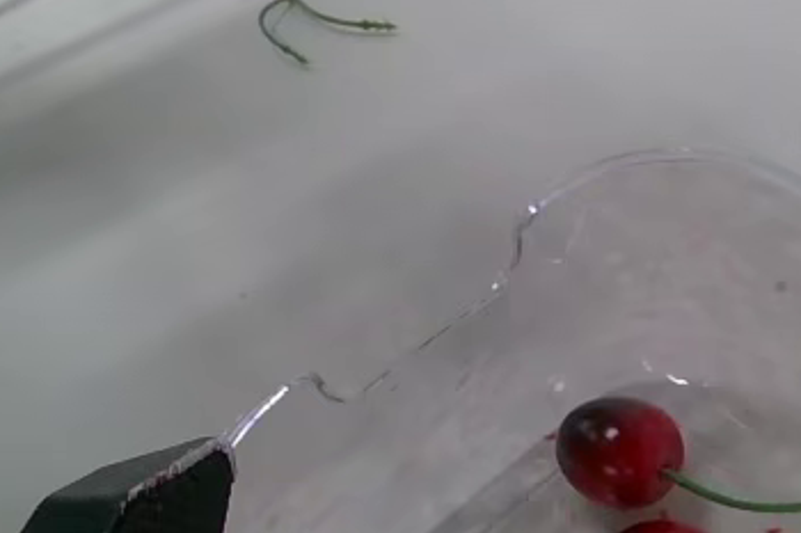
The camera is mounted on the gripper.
Prompt: Can you tell how far the red cherry near 616,442 is from the camera? Tell me briefly.
Response: The red cherry near 616,442 sits about 21.3 cm away.

Prompt: how wide the red cherry near 616,442 is? Tell me briefly.
Response: About 3.0 cm, judging by the image.

